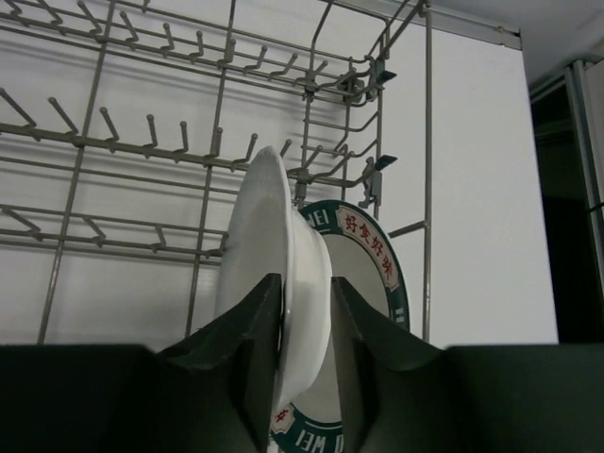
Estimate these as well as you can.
How far does the point at column 298, row 348 lie from the point of view of this shot? (in mm) Roughly is fine. Answer in a sentence. -> The distance between the lens and the point at column 298, row 348 is 147 mm.
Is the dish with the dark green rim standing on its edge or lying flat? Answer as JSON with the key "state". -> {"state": "standing on its edge"}
Which is nearer to the camera, would you say: the point at column 304, row 97 or the teal-rimmed plate seen at column 368, row 250? Answer in a sentence. -> In this photo, of the point at column 304, row 97 and the teal-rimmed plate seen at column 368, row 250, the one closer to the camera is the teal-rimmed plate seen at column 368, row 250.
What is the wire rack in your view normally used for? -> It is normally used to hold dishes while they are washed or dried.
The tines seen at column 153, row 133 or the white plate seen at column 269, row 226, farther from camera? Answer in a sentence. -> Given the tines seen at column 153, row 133 and the white plate seen at column 269, row 226, the farther one from the lens is the tines.
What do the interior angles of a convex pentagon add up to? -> 540 degrees
Is the point at column 355, row 266 or the point at column 257, row 421 the nearer one? Answer in a sentence. -> Of the point at column 355, row 266 and the point at column 257, row 421, nearest the camera position is the point at column 257, row 421.
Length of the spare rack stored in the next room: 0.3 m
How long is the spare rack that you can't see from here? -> The spare rack is 0.3 m long.
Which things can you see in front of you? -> I can see a wire rack with prongs, a plain white dish, a plate with a dark green rim and red lettering, and my dark gripper fingers.
